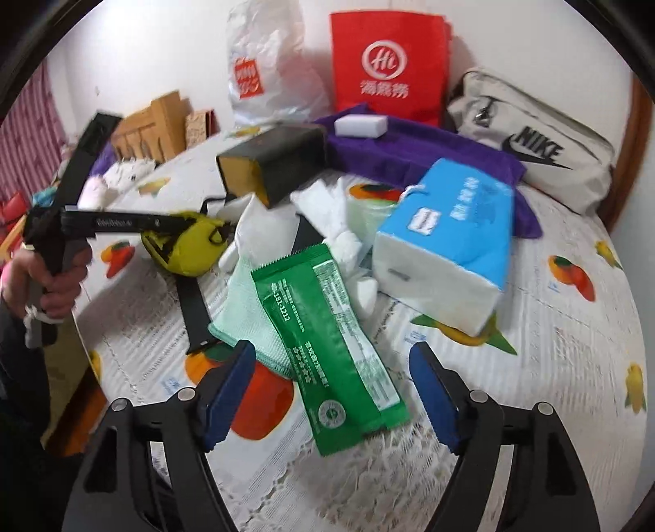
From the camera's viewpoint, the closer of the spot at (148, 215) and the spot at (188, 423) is the spot at (188, 423).
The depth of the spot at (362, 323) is 0.169 meters.
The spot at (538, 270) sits 0.196 meters from the camera.
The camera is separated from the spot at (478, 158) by 0.343 meters.
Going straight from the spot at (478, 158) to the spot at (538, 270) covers 0.246 meters.
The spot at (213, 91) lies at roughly 0.644 meters from the camera.
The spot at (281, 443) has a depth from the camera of 0.119 meters.
